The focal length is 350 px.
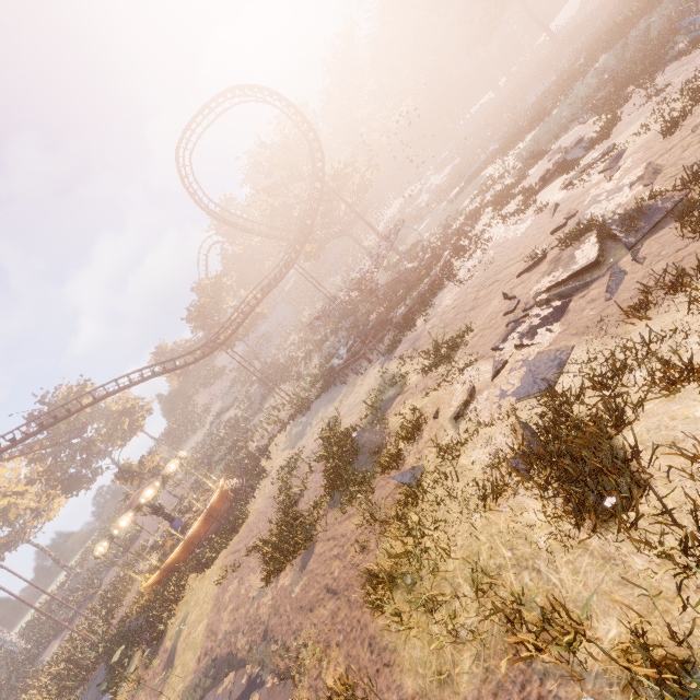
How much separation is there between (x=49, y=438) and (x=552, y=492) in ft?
193

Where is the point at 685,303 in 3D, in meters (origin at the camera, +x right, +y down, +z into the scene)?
(6.11, -0.85, 6.38)

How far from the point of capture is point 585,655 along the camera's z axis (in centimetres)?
375

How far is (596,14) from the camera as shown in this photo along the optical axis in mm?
44812

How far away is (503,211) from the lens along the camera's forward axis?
1998cm

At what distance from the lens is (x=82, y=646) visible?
2428 cm

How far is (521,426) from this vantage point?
730 centimetres

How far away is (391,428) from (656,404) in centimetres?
774

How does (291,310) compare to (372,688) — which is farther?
(291,310)

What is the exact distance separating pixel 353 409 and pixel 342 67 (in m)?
68.4

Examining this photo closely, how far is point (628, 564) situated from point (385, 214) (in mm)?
71938

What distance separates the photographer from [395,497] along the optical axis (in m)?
9.05

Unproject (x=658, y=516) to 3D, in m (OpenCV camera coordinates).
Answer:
(3.49, 1.88, 3.95)

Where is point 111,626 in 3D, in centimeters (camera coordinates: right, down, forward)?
(-1702, 1966, 2492)

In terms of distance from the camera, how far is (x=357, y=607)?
7383mm

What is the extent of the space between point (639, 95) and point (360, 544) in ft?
73.4

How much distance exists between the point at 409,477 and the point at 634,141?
14853mm

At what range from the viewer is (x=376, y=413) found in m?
14.2

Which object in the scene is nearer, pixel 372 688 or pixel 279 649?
pixel 372 688

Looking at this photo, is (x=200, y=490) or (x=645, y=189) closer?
(x=645, y=189)

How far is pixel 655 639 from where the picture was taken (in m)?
3.35

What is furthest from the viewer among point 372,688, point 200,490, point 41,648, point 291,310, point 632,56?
point 291,310

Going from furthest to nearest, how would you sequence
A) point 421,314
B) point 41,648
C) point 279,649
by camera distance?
point 41,648 > point 421,314 > point 279,649
